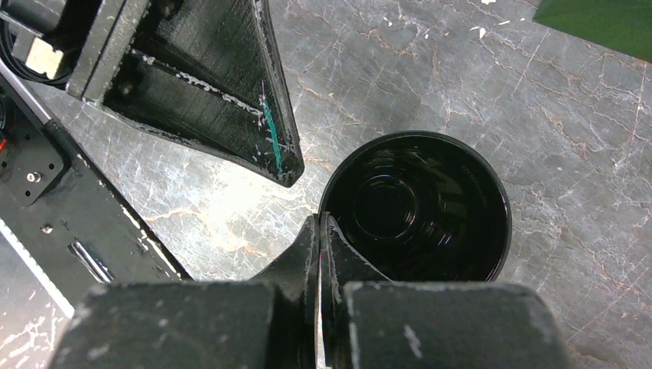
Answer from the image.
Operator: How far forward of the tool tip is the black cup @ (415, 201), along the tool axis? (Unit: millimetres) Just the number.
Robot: 54
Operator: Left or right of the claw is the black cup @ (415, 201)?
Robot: right
